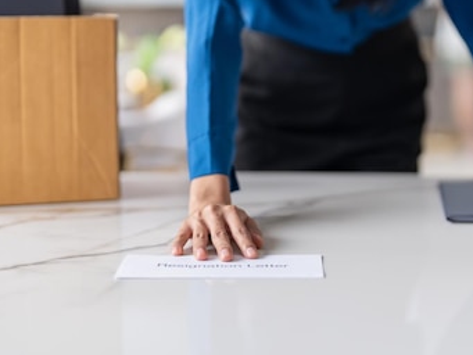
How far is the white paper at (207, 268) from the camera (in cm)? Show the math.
Opposite edges: (118, 265), (324, 265)
Real size: about 18.4 cm
Size in pixels = 324 - 118 = 206 px
Focal length: about 990 px
Distance = focal length * real size / size in pixels = 990 * 18.4 / 206 = 88.4 cm
